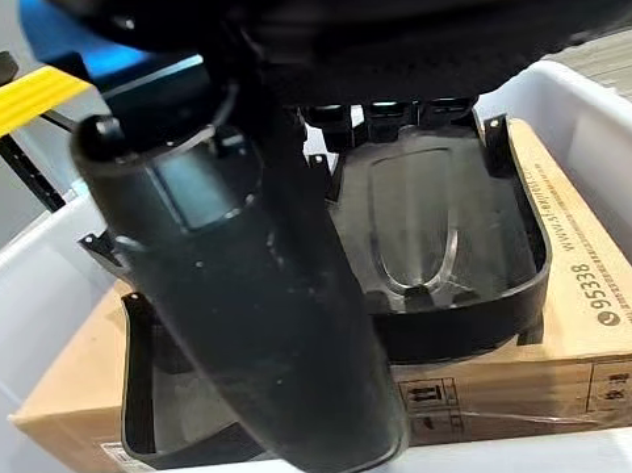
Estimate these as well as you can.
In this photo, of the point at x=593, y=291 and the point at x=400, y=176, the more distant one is the point at x=400, y=176.
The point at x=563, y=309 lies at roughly 18.8 cm from the camera.
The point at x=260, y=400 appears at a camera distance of 6.6 cm.
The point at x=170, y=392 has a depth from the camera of 26.1 cm.
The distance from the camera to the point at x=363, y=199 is 27.6 cm.
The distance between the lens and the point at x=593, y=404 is 18.5 cm.
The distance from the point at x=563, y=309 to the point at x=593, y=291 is 2.0 cm.
